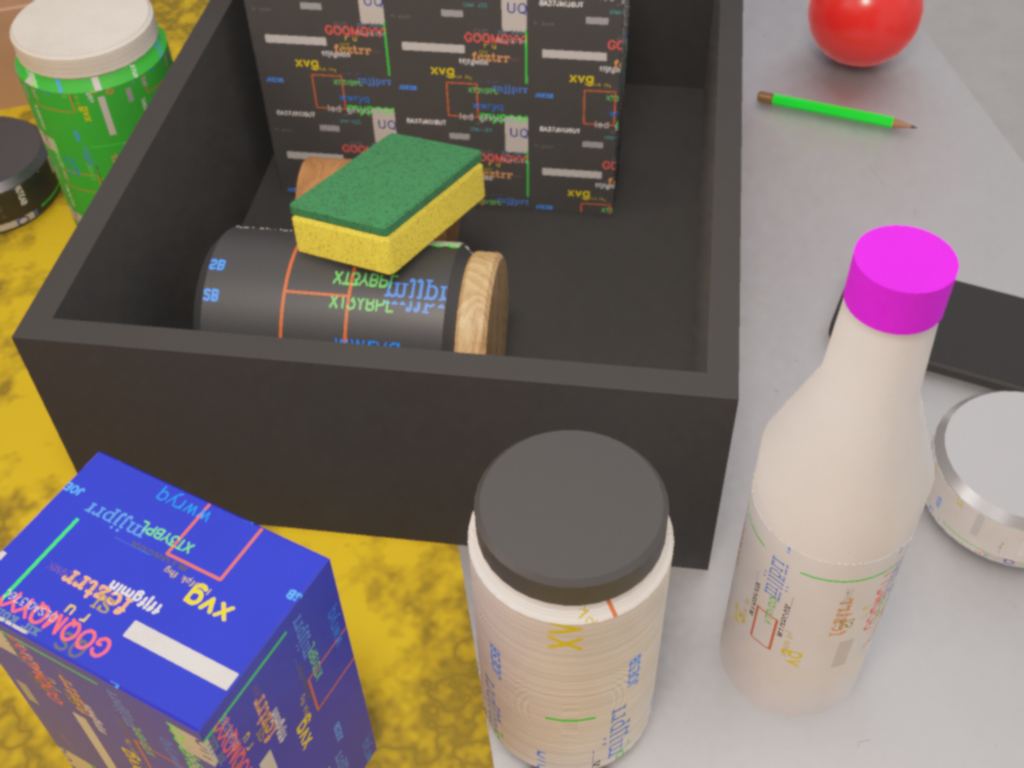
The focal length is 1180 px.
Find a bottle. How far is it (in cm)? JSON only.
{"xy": [840, 485], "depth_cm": 38.9}
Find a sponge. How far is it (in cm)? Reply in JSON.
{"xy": [388, 202], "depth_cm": 54.3}
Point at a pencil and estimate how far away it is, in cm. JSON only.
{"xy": [831, 110], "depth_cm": 77.7}
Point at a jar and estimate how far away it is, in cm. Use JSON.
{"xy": [569, 595], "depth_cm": 38.3}
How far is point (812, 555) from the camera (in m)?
0.413
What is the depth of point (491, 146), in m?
0.689
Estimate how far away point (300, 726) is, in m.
0.413
